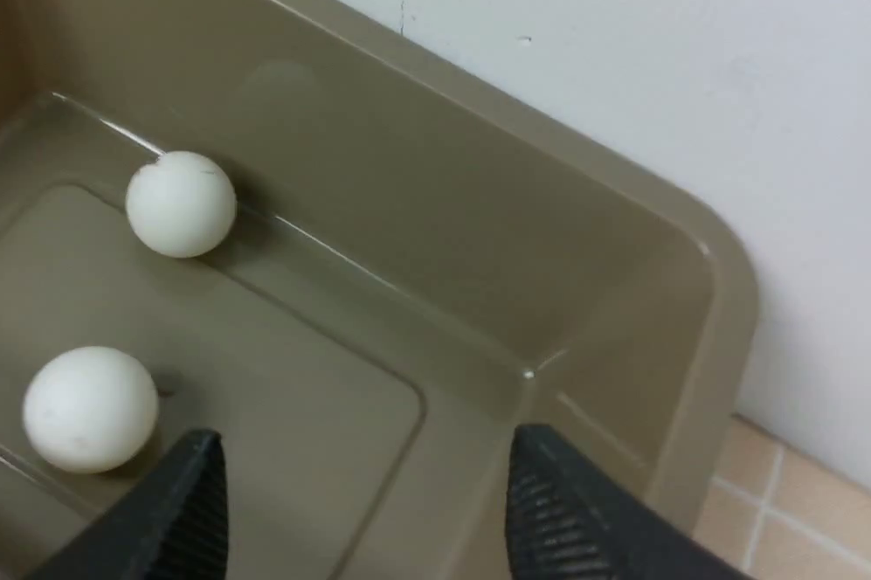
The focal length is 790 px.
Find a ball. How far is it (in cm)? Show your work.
Pixel: (91, 402)
Edges: (23, 410), (157, 410)
Size in pixels = 157 − 23 = 134 px
Physical size ≈ 4.0 cm
Distance from the camera = focal length × physical size ÷ size in pixels = 790 × 4.0 ÷ 134 = 23.6 cm
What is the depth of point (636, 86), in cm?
24.1
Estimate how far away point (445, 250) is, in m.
0.30
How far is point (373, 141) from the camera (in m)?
0.28
